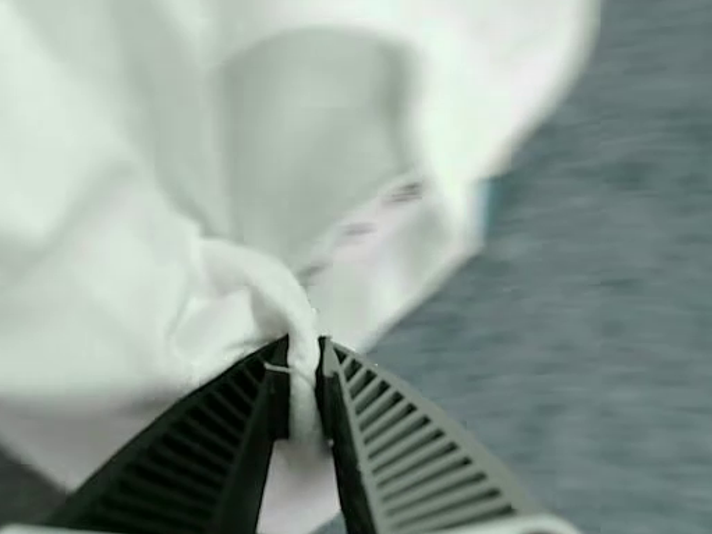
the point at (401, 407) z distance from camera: 11 cm
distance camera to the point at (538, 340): 16 cm
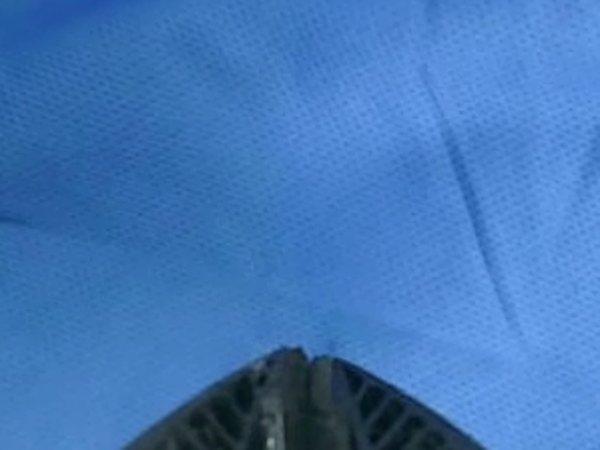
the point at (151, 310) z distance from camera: 17 cm
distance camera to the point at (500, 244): 17 cm
